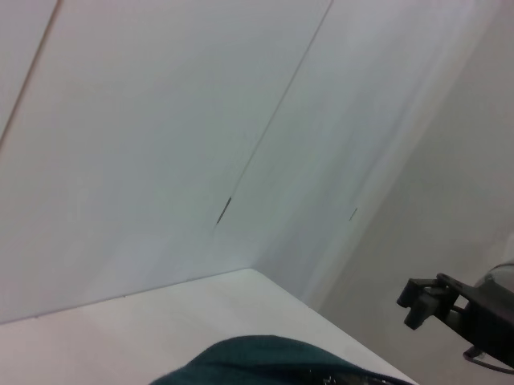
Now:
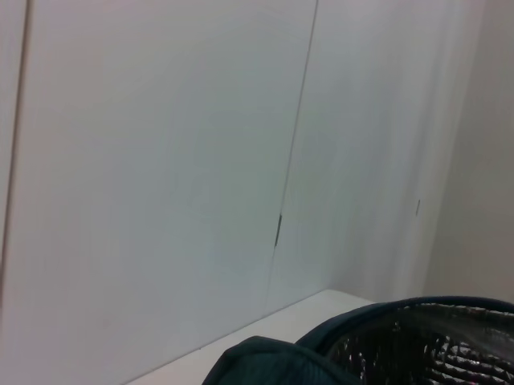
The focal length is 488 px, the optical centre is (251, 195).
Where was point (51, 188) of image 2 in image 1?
[41, 139]
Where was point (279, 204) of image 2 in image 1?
[232, 190]
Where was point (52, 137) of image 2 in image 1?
[55, 97]
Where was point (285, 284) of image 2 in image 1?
[214, 257]
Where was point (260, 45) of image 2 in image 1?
[260, 51]
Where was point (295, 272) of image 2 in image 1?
[226, 249]
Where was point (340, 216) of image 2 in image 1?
[282, 209]
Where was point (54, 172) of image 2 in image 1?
[47, 126]
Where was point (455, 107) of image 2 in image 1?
[415, 135]
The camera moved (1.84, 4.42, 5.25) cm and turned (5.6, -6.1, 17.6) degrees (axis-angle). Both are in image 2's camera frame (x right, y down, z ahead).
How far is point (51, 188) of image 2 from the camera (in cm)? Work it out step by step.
Match in image 1: (41, 139)
Lens distortion: small
Corrected for the turn = (41, 139) rotated by (-5.6, 6.1, -17.6) degrees = (100, 243)
Parallax in y = 243 - 188 = 55 px
Pixels from centre = 243 - 195 = 48 px
Depth = (focal length × move down - pixels from centre × move ahead) / parallax = (488 × 4.42 - 48 × 5.25) / 55 = (2156.96 - 252) / 55 = 1904.96 / 55 = 34.6 cm
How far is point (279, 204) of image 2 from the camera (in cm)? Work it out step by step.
Match in image 1: (232, 190)
Lens distortion: small
Corrected for the turn = (232, 190) rotated by (-5.6, 6.1, -17.6) degrees = (290, 235)
Parallax in y = 235 - 204 = 31 px
Pixels from centre = 235 - 195 = 40 px
Depth = (focal length × move down - pixels from centre × move ahead) / parallax = (488 × 4.42 - 40 × 5.25) / 31 = (2156.96 - 210) / 31 = 1946.96 / 31 = 62.8 cm
